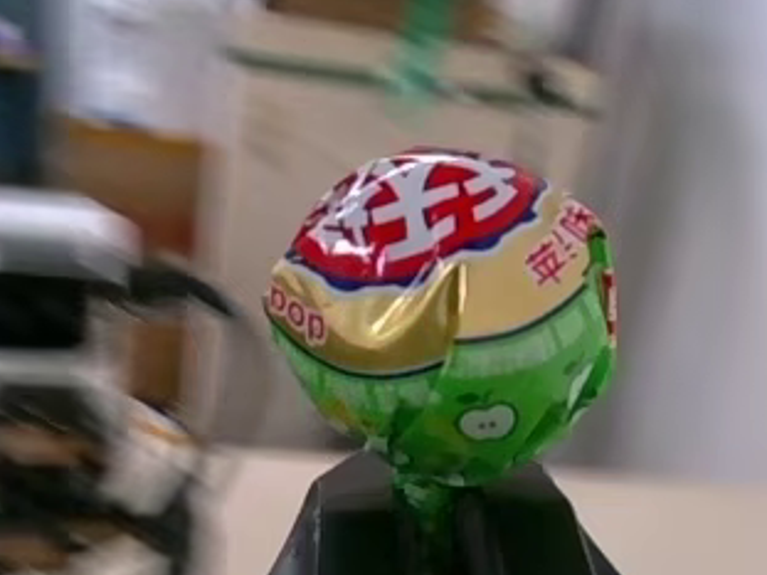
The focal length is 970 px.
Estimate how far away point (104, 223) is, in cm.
29.8
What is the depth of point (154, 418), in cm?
34.1
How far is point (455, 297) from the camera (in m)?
0.072
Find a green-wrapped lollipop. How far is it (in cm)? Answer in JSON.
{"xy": [445, 309], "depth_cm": 7.2}
